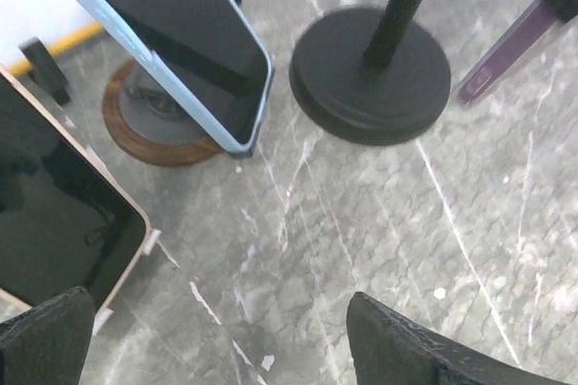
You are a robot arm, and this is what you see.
How far forward is the round brown stand at pixel [182, 146], measured from the fingertips along where the gripper points in cm?
Projected onto the approach axis, the distance from the fingertips to the round brown stand at pixel [182, 146] comes to 14.4 centimeters.
Looking at this frame, should the TCP go left to align with the round brown stand at pixel [182, 146]?
yes
